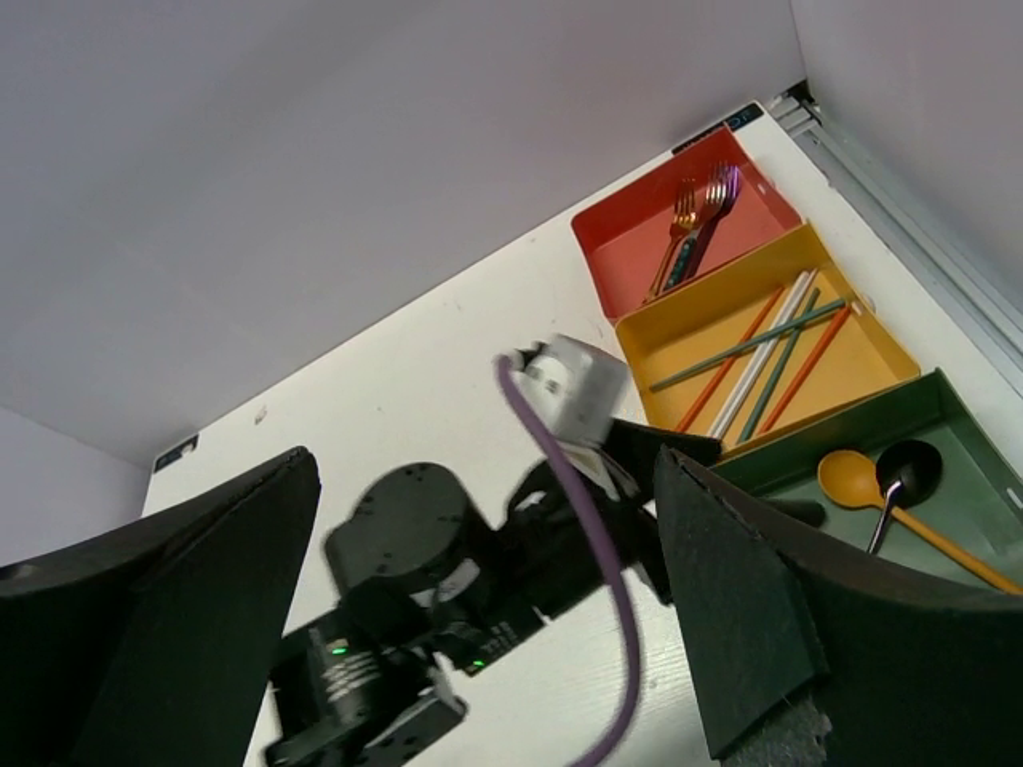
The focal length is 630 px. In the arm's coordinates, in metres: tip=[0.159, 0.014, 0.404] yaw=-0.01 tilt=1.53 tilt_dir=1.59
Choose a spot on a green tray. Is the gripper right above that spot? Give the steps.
Green tray: at (975, 507)
Going straight down, the gripper lands at: (809, 714)
Error right in the picture ≈ 0.141 m
Error up in the picture ≈ 0.118 m
Picture right, in the arm's axes = (cos(yaw), sin(yaw)) = (cos(-0.01), sin(-0.01)) = (1.000, -0.010)
Picture up, in the arm's axes = (-sin(yaw), cos(yaw)) = (0.010, 1.000)
Move = error right · picture right + error up · picture up = 0.141 · (1.000, -0.010) + 0.118 · (0.010, 1.000) = (0.142, 0.117) m
Goal = tip + move = (0.159, 0.014) + (0.142, 0.117) = (0.301, 0.131) m
Distance to move = √(0.142² + 0.117²) = 0.184 m
Lined up (within 0.02 m)? 0.184 ≥ 0.02, so no
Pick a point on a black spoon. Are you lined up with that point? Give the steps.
Black spoon: at (911, 464)
Going straight down, the gripper lands at: (809, 714)
Error right in the picture ≈ 0.113 m
Error up in the picture ≈ 0.156 m
Picture right, in the arm's axes = (cos(yaw), sin(yaw)) = (cos(-0.01), sin(-0.01)) = (1.000, -0.010)
Picture up, in the arm's axes = (-sin(yaw), cos(yaw)) = (0.010, 1.000)
Move = error right · picture right + error up · picture up = 0.113 · (1.000, -0.010) + 0.156 · (0.010, 1.000) = (0.115, 0.155) m
Goal = tip + move = (0.159, 0.014) + (0.115, 0.155) = (0.274, 0.169) m
Distance to move = √(0.115² + 0.155²) = 0.193 m
Lined up (within 0.02 m)? 0.193 ≥ 0.02, so no
